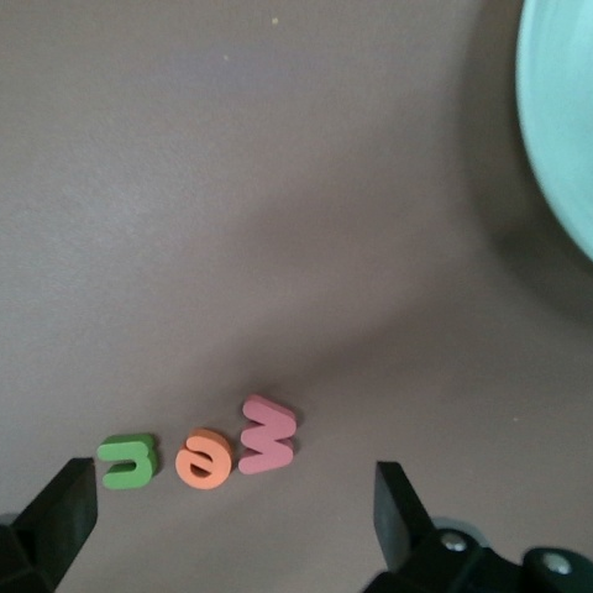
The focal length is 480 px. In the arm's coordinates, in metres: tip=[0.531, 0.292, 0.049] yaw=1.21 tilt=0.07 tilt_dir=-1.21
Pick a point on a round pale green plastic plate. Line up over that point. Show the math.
Round pale green plastic plate: pixel (591, 54)
Spot straight below the gripper: (252, 412)
Error right in the image ≈ 0.133 m
Error up in the image ≈ 0.147 m
Image right, in the arm's axes = (cos(yaw), sin(yaw)) = (cos(1.21), sin(1.21)) = (0.353, 0.936)
Image up, in the arm's axes = (-sin(yaw), cos(yaw)) = (-0.936, 0.353)
Move = error right × image right + error up × image up = 0.133 × (0.353, 0.936) + 0.147 × (-0.936, 0.353) = (-0.091, 0.176) m
New position = tip + move = (0.531, 0.292) + (-0.091, 0.176) = (0.440, 0.468) m
Length of the move = √((-0.091)² + 0.176²) = 0.198 m
Lined up already (within 0.02 m)? 0.198 ≥ 0.02, so no
